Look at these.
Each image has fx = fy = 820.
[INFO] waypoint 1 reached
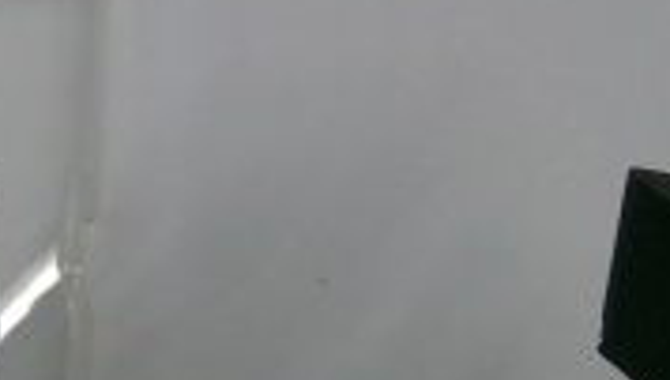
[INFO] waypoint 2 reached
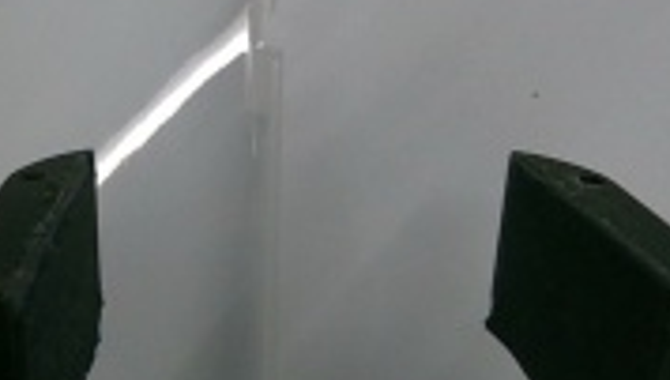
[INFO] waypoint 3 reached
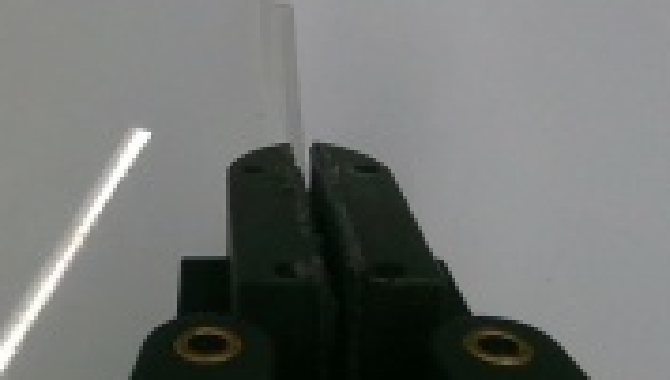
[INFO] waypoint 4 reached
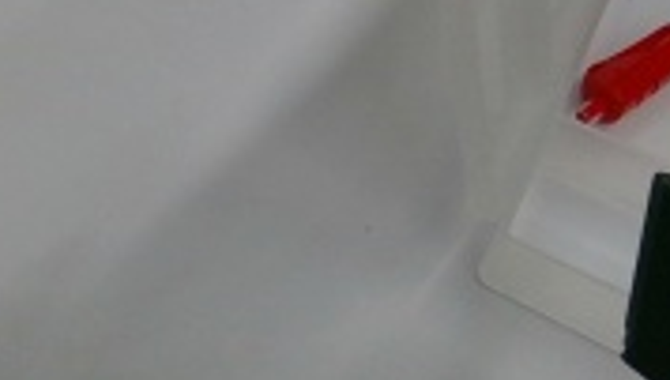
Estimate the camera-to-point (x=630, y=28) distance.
0.265 m.
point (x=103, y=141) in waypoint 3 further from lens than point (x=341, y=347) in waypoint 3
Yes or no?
Yes.
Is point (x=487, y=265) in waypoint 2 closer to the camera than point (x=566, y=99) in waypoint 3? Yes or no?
Yes.
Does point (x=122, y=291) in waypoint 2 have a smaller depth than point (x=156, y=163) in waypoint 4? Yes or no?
Yes.
